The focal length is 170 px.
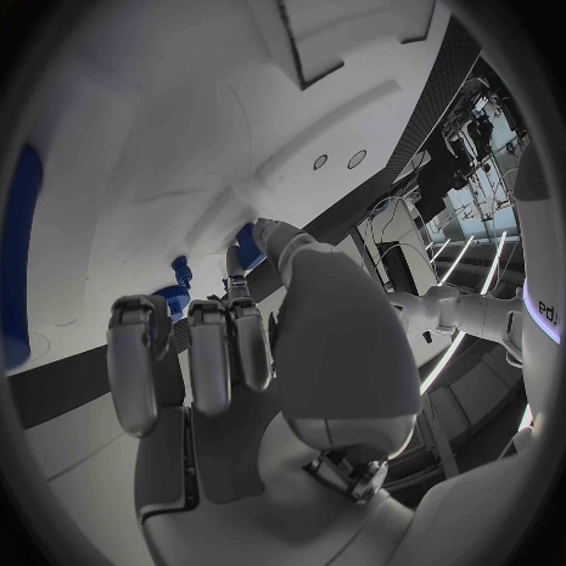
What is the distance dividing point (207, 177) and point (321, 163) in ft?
0.278

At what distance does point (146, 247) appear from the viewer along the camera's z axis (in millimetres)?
81

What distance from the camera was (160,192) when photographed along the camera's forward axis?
2.39 inches

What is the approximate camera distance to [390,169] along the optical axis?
26.4 centimetres

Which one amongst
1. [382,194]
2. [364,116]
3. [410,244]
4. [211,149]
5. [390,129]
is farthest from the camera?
[410,244]

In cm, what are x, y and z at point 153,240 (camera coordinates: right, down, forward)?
(-7.9, -2.1, 8.1)

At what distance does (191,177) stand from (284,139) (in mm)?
54

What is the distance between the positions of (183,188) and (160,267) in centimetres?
6.6

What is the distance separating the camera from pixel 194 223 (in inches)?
3.79

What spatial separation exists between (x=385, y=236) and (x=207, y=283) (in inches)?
51.08

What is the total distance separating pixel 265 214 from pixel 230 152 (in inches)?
2.80

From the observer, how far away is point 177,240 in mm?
98

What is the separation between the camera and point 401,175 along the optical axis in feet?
1.367

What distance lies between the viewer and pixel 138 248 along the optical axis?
0.075 m

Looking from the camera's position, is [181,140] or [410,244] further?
[410,244]

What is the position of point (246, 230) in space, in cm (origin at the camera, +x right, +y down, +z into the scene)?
(-3.0, -3.5, 13.2)

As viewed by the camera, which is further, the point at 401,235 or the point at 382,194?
the point at 401,235

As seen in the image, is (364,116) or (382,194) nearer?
(364,116)

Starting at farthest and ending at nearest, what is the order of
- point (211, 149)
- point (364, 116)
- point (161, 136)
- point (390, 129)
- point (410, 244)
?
point (410, 244)
point (390, 129)
point (364, 116)
point (211, 149)
point (161, 136)

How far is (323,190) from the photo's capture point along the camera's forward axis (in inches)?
6.34

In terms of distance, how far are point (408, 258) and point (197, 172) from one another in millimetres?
1451

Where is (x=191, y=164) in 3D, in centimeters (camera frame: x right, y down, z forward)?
(-4.2, -4.4, 6.2)

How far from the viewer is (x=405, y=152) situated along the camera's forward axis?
22.2cm
